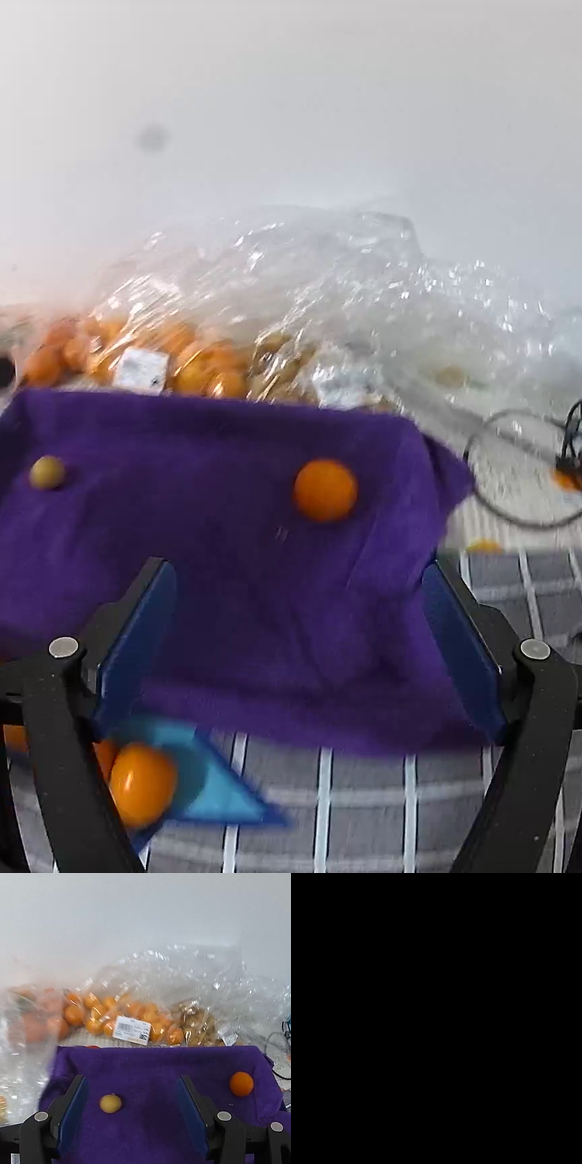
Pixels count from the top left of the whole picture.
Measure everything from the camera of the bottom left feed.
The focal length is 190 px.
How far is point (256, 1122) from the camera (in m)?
0.221
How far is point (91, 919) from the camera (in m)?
0.279
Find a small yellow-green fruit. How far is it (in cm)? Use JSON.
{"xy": [110, 1103], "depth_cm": 21.9}
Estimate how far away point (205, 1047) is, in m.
0.280
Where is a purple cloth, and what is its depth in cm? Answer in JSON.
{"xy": [151, 1110], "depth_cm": 23.4}
